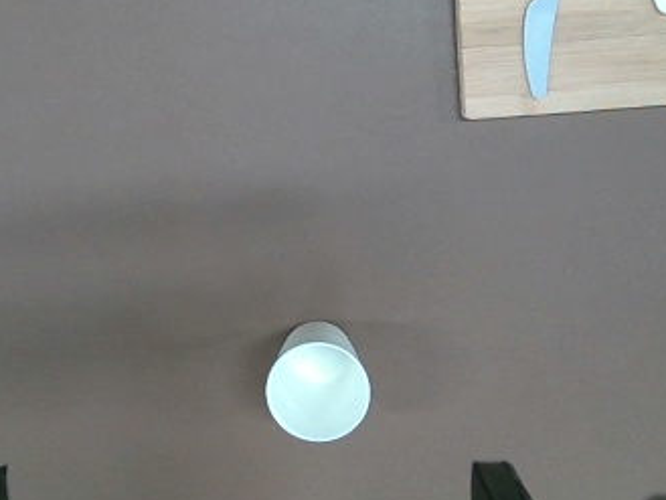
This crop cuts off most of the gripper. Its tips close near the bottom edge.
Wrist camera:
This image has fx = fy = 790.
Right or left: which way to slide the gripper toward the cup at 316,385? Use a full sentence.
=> To line up with the cup at 316,385, the gripper must shift right.
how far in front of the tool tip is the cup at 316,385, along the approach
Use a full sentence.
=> Along the tool axis, the cup at 316,385 sits beyond the tool tip by 0.40 m.
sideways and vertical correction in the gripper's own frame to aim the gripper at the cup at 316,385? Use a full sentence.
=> In gripper coordinates, pointing the fingers straight at the cup at 316,385 calls for a shift of 0.03 m to the right and 0.13 m down.
